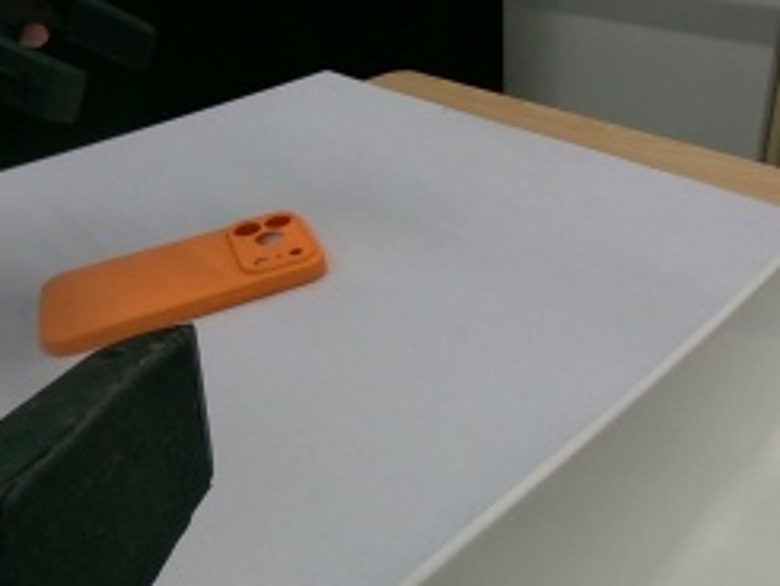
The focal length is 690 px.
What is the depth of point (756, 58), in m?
1.436
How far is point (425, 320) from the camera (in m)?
0.355
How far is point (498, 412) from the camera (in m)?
0.296
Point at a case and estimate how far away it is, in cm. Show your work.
Pixel: (179, 285)
Endpoints: (38, 322), (319, 240)
Apparent size = √((319 − 38)² + (322 − 240)²) = 293 px
Physical size ≈ 15.1 cm
Depth = focal length × physical size ÷ apparent size = 690 × 15.1 ÷ 293 = 35.6 cm
